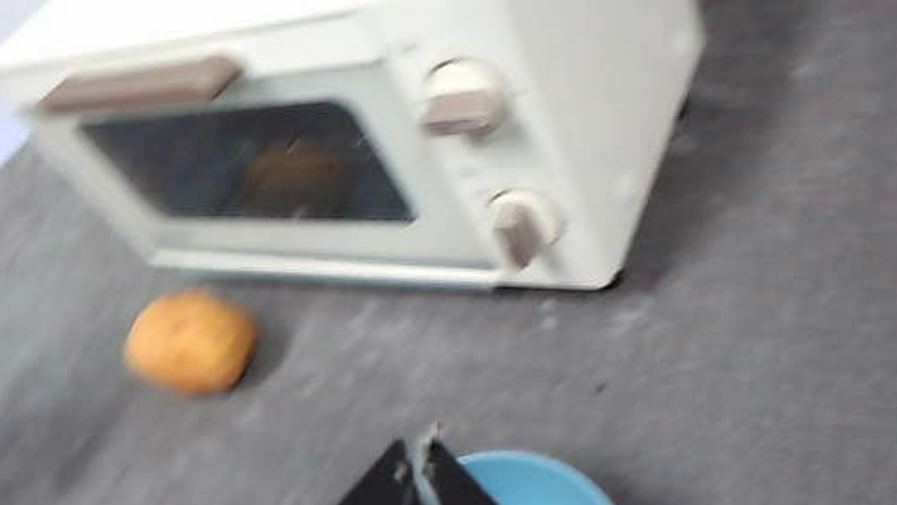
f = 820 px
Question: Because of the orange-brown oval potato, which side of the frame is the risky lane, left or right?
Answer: left

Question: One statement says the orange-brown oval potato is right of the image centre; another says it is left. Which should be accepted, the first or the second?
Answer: the second

